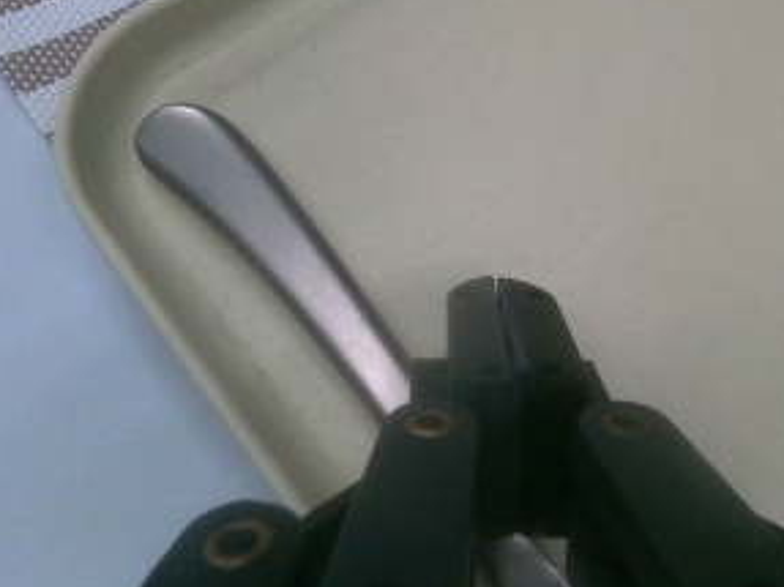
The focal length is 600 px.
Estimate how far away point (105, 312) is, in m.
0.12
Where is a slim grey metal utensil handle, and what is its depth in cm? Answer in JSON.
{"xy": [198, 154], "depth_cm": 12.1}
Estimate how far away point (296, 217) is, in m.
0.12
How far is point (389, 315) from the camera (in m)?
0.12
